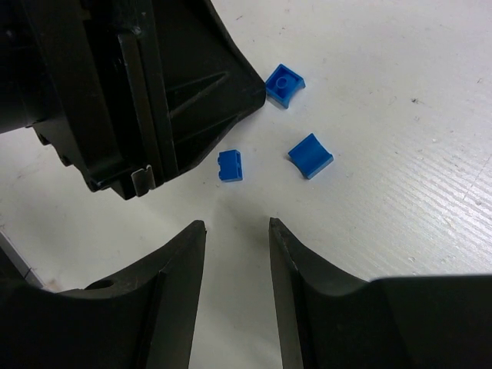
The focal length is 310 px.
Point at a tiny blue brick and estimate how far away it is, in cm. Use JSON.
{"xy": [284, 82], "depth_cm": 15.9}
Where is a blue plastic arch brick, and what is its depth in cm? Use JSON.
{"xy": [229, 159], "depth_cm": 16.5}
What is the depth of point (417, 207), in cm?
13.7
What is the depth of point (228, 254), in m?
0.163
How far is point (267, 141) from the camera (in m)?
0.165
